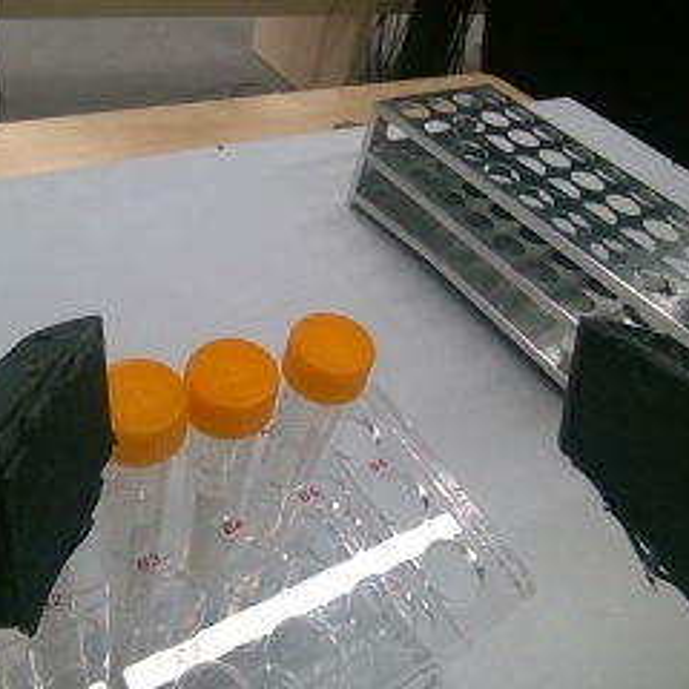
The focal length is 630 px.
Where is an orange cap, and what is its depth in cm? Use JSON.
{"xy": [233, 380], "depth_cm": 13.5}
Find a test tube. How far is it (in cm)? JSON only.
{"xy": [328, 348], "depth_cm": 14.5}
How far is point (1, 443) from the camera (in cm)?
6.4
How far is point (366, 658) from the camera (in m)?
0.150
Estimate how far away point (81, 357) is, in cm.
8.3
